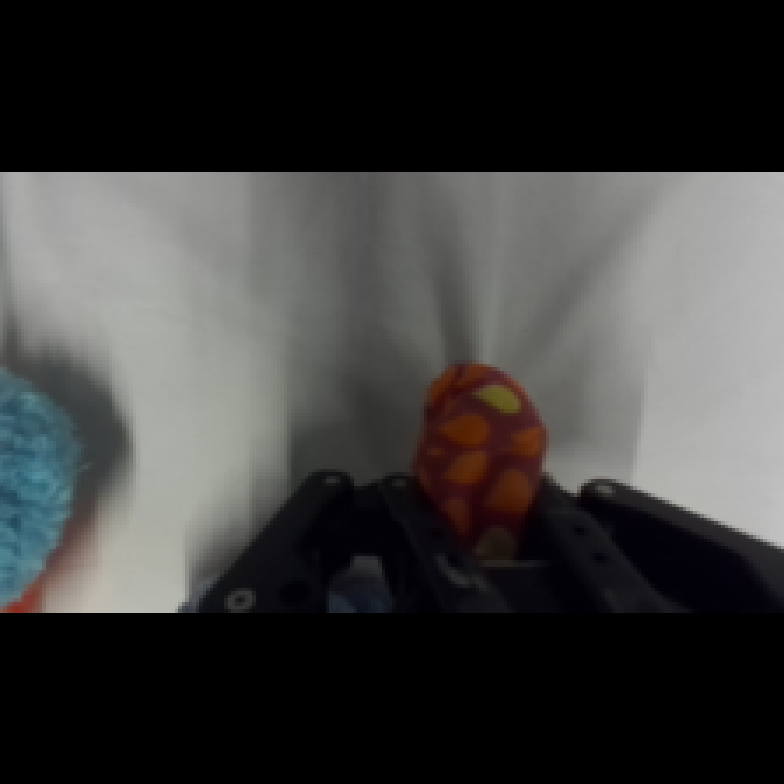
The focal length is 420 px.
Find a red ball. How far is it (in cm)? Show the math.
Location: (477, 449)
Edges: (421, 444), (541, 468)
Size in the image = √((541 - 421)² + (468 - 444)²) = 122 px
Physical size ≈ 3.2 cm
Distance from the camera = focal length × physical size / size in the image = 420 × 3.2 / 122 = 11.0 cm
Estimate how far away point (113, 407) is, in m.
0.15
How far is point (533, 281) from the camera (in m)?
0.15
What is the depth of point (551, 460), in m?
0.17
